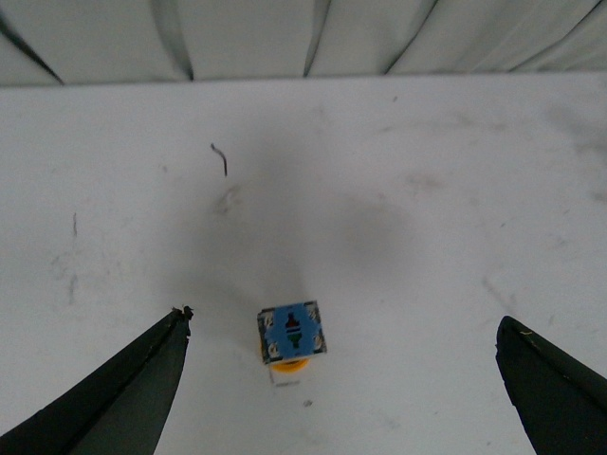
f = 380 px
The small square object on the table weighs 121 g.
**From the camera, how far is the yellow button near x=293, y=336, in meters?**
0.208

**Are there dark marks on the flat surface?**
Yes, there are several dark marks and scuffs on the surface.

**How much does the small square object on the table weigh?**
121 g

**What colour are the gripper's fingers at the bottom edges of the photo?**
The gripper's fingers are black.

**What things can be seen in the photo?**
A small blue and orange-yellow object, a white surface, pale draped fabric and two gripper fingers.

